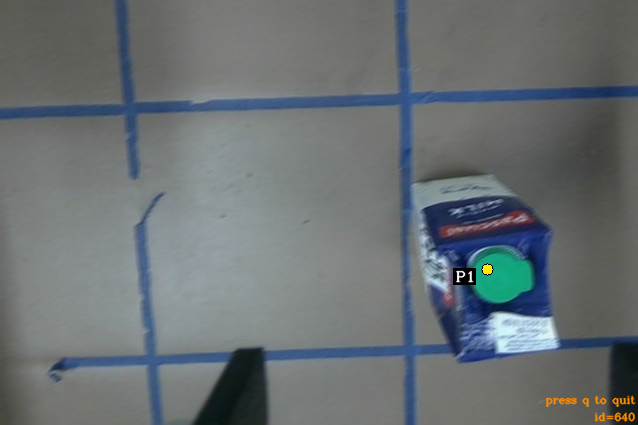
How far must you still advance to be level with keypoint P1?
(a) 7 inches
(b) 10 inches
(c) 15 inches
(a)
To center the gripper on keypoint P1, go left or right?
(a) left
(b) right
(b)
